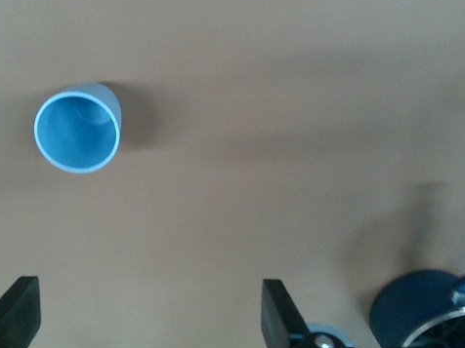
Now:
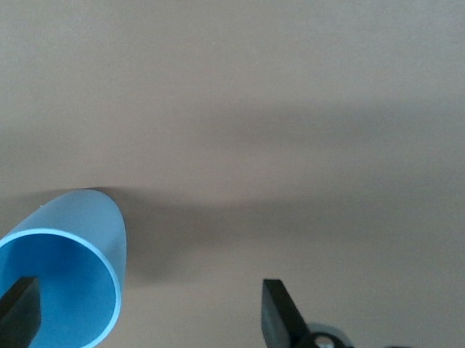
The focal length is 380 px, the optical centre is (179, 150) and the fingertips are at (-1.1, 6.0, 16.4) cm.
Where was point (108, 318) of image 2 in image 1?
[109, 151]
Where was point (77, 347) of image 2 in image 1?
[86, 167]
